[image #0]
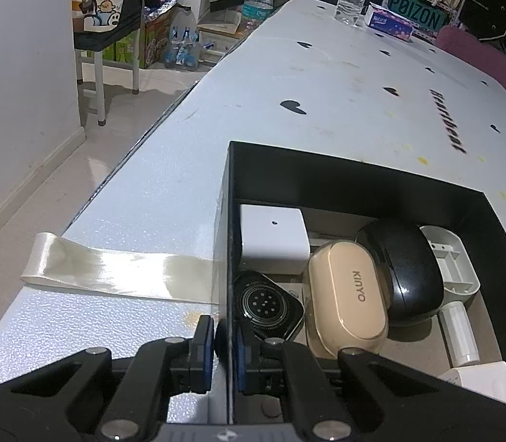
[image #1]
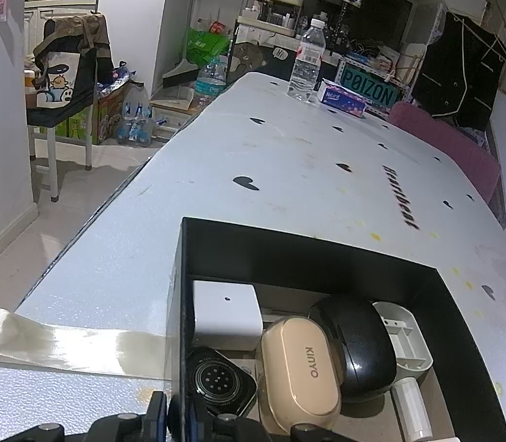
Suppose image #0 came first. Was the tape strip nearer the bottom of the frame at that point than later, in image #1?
no

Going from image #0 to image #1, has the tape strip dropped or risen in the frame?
dropped

